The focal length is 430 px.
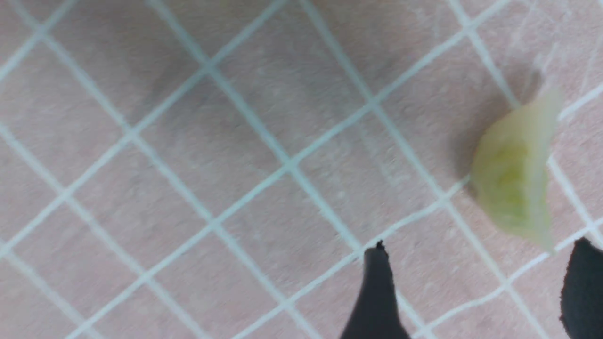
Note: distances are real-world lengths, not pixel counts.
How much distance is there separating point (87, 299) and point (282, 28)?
145 millimetres

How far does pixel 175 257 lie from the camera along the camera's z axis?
0.184 meters

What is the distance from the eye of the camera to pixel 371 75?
15.9cm

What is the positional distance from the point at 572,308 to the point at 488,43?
0.310ft

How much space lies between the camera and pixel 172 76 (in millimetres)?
162

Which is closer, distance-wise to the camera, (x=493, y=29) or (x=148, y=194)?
(x=493, y=29)

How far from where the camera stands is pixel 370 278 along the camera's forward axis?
9.7cm

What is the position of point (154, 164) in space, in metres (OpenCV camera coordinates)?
(-0.063, -0.005, 0.172)

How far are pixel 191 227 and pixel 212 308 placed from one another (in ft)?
0.129

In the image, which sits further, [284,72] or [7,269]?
[7,269]

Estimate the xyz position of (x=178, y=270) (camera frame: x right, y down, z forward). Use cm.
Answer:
(-5.7, 4.0, 18.5)

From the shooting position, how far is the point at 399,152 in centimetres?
16.7

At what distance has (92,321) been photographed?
0.194 metres

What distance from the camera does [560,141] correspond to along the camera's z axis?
164mm

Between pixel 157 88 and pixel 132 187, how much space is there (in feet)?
0.139

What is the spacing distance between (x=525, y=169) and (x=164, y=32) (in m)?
0.138

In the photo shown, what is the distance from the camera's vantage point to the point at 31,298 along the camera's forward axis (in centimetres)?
19.2

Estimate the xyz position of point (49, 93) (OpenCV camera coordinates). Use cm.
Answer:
(-10.0, -3.2, 16.5)

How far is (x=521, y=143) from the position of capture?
15.4cm

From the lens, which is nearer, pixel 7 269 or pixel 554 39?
pixel 554 39

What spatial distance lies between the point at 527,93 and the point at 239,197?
117 millimetres
